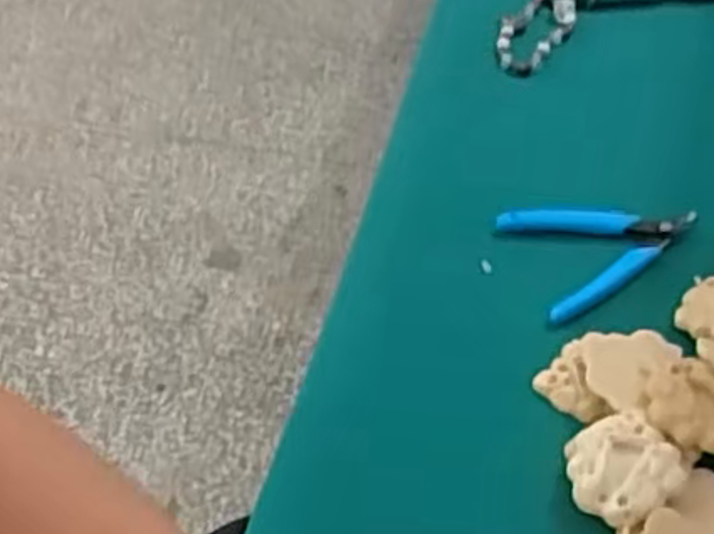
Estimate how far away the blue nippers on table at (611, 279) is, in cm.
67.7
